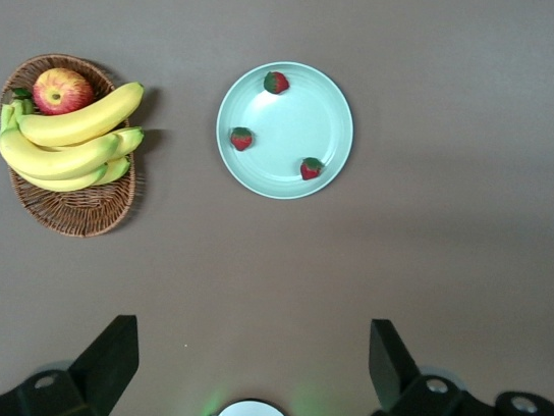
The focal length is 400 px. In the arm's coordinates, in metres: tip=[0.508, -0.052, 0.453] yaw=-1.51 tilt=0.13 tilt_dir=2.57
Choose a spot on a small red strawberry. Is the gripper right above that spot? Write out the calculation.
Small red strawberry: at (311, 166)
Where the gripper would land: (295, 175)
Error right in the image ~ 0.024 m
Error up in the image ~ 0.017 m
Image right, in the arm's axes = (cos(yaw), sin(yaw)) = (cos(-1.51), sin(-1.51)) = (0.061, -0.998)
Image up, in the arm's axes = (-sin(yaw), cos(yaw)) = (0.998, 0.061)
Move = error right * image right + error up * image up = 0.024 * (0.061, -0.998) + 0.017 * (0.998, 0.061) = (0.018, -0.023) m
Target = tip + move = (0.508, -0.052) + (0.018, -0.023) = (0.526, -0.075) m
Distance to move = sqrt(0.018**2 + (-0.023)**2) = 0.029 m
Lined up (within 0.02 m)? 0.029 >= 0.02, so no
